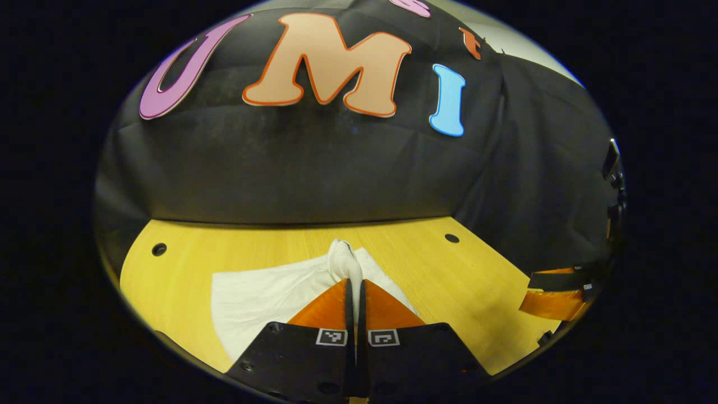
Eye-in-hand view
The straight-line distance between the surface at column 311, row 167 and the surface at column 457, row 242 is 48.8 cm.
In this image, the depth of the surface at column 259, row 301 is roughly 20.7 cm.
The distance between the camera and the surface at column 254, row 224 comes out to 41.4 cm.
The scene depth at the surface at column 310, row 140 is 33.4 cm.
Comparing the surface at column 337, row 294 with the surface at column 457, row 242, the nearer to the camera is the surface at column 337, row 294.
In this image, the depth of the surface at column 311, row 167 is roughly 36.5 cm.
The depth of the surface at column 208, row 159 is 25.7 cm.
